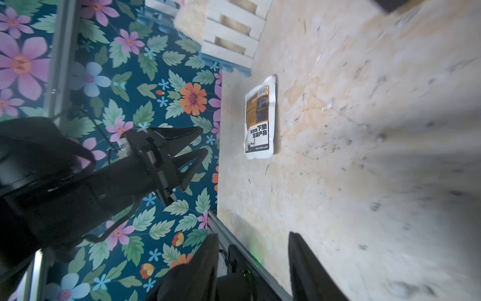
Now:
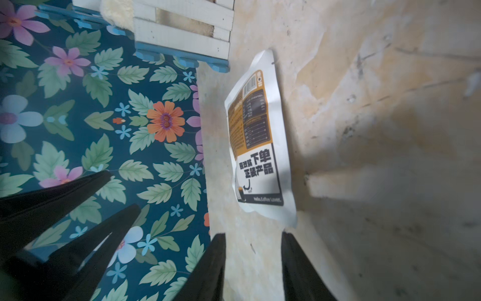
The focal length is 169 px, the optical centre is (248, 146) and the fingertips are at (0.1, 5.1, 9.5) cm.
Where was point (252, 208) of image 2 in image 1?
[253, 155]
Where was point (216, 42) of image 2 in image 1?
[245, 58]
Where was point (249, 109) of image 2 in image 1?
[259, 103]
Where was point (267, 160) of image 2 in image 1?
[264, 129]
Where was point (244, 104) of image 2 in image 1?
[257, 100]
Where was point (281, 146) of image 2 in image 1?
[272, 123]
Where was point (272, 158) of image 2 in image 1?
[267, 128]
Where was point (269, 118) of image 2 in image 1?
[269, 109]
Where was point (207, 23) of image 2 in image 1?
[242, 47]
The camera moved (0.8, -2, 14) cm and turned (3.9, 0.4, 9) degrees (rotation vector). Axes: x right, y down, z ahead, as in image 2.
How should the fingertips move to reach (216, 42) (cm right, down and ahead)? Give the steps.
In image 1: (245, 58)
Lens distortion: small
With the camera's turn undone = (245, 58) rotated by (-3.9, -0.4, -9) degrees = (232, 74)
Shift in y = 74 - 42 = 32 px
Pixels from centre = 74 - 146 = -72 px
Depth = (focal length * move down - pixels from centre * move ahead) / shift = (169 * (-2) - (-72) * 14) / 32 = (-338 - (-1008)) / 32 = 670 / 32 = 20.9 cm
Right of the camera ≈ -3.9 cm
Down from the camera ≈ -12.0 cm
From the fingertips = (right, down, depth) - fingertips = (-3.9, -12.0, 20.9) - (0.1, 5.1, 9.5) = (-4.0, -17.1, 11.4) cm
Between the fingers? no
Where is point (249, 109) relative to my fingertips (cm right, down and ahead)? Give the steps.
In image 1: (259, 103)
Lens distortion: small
With the camera's turn undone = (259, 103) rotated by (-3.9, -0.4, -9) degrees = (252, 114)
Shift in y = 114 - 109 = 5 px, too small to triangulate
Estimated depth ≈ 14.2 cm
Right of the camera = (x - centre x) * depth / focal length = (249 - 248) * 14.2 / 169 = 0.1 cm
Down from the camera = (y - centre y) * depth / focal length = (109 - 146) * 14.2 / 169 = -3.1 cm
From the fingertips = (right, down, depth) - fingertips = (0.1, -3.1, 14.2) - (0.1, 5.1, 9.5) = (0.0, -8.2, 4.7) cm
Between the fingers? no
